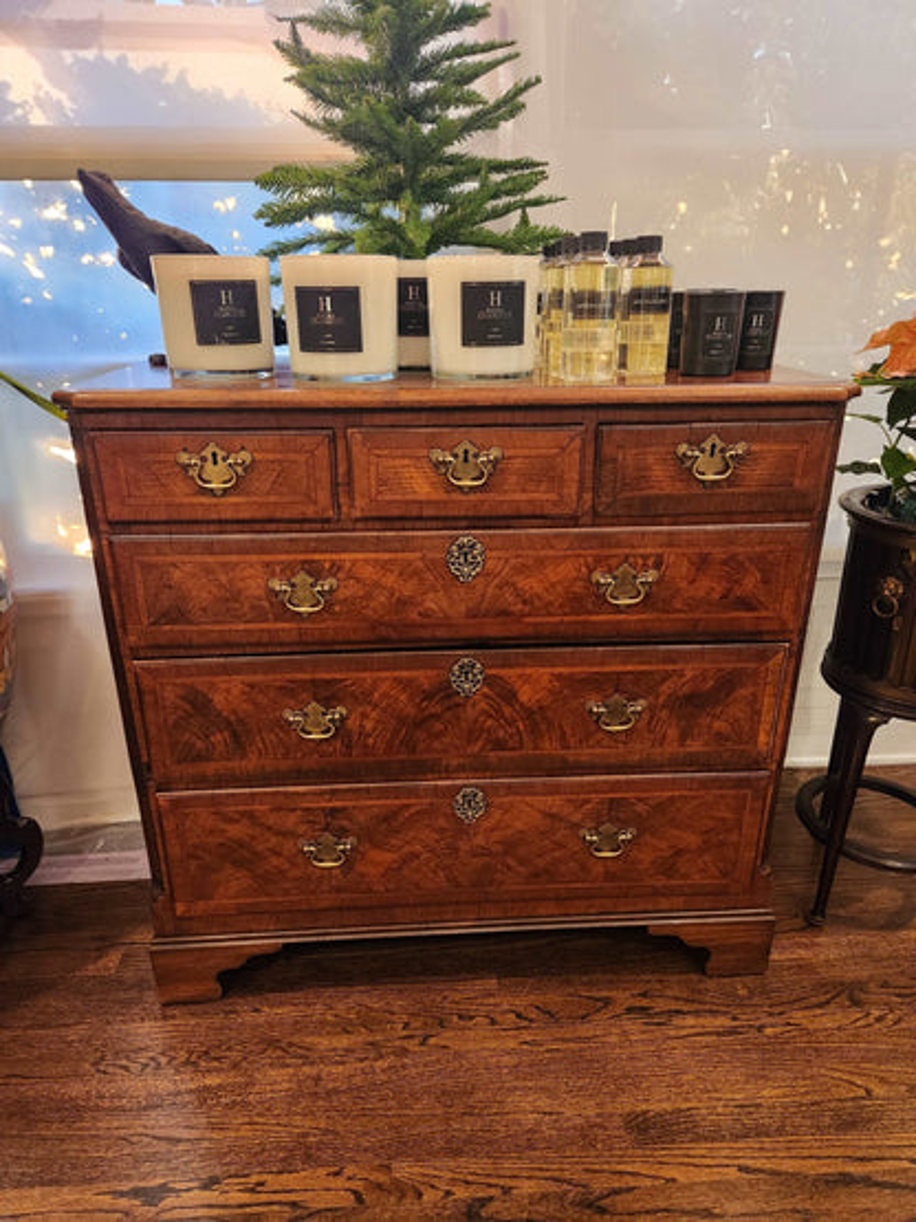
How wide is the black candle jar at x=712, y=331 from the gripper's point of view? (Unit: mm) Roughly is fine. Answer in a sentence.
A grasp on the black candle jar at x=712, y=331 requires a jaw opening of about 63 mm.
Range to the amber liquid bottle at x=646, y=313? (Unit: mm) Roughly is fine. Answer in a sentence.
The amber liquid bottle at x=646, y=313 appears at a camera distance of 1206 mm.
Need to know how long the reed diffuser bottle at x=591, y=313 is before moving on. (Unit: mm) Roughly is fine. Answer in a sentence.
The true length of the reed diffuser bottle at x=591, y=313, not its pixel size, is 172 mm.
What's the span of the black candle jar at x=712, y=331 along its longest direction? (Unit: mm) Roughly is fine. Answer in a sentence.
Based on the photo, the length of the black candle jar at x=712, y=331 is estimated at 101 mm.
Estimate the true distance between the amber liquid bottle at x=646, y=313 and the reed diffuser bottle at x=591, y=313. (Unit: mm) Roughly is fine. Answer in a sentence.
The segment joining the amber liquid bottle at x=646, y=313 and the reed diffuser bottle at x=591, y=313 has a length of 69 mm.
Give me the depth of the white candle jar at x=342, y=315. (Unit: mm) Roughly is fine. Answer in a sentence.
The distance between the camera and the white candle jar at x=342, y=315 comes out to 1153 mm.
